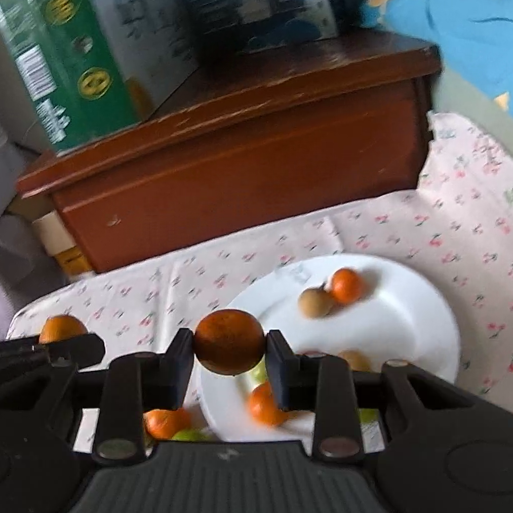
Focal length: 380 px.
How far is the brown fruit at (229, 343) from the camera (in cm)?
14.4
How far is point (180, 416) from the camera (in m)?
0.260
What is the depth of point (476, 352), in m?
0.229
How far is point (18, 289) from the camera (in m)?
0.592
